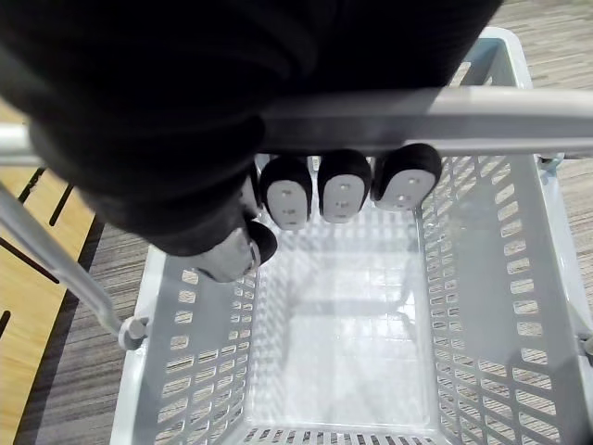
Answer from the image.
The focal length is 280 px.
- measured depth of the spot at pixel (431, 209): 311 millimetres
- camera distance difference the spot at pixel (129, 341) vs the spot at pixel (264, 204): 55 millimetres
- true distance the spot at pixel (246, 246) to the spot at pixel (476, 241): 204 millimetres
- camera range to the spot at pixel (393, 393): 292 millimetres
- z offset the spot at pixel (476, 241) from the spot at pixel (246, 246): 127 millimetres
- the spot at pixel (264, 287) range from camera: 335 millimetres
